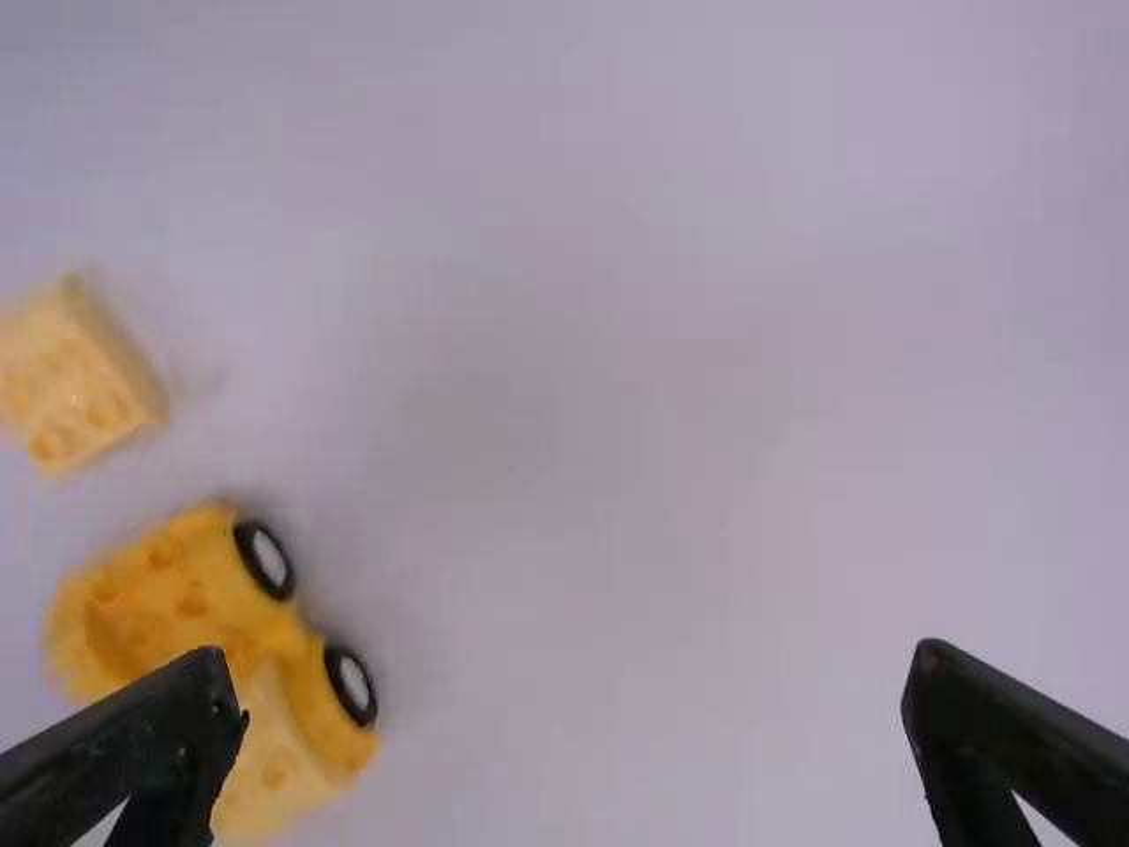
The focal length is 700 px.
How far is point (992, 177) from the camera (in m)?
0.25
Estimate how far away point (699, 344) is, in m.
0.23
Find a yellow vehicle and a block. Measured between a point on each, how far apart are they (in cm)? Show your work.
Yellow vehicle: pixel (205, 581), depth ≈ 19.0 cm
Block: pixel (80, 389), depth ≈ 18.1 cm
Gap across the image ≈ 6.0 cm
Depth gap = 19.0 - 18.1 = 0.9 cm
Distance = √(gap across the image² + depth gap²) = √(6.0² + 0.9²) = 6.1 cm
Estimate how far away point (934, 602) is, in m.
0.27
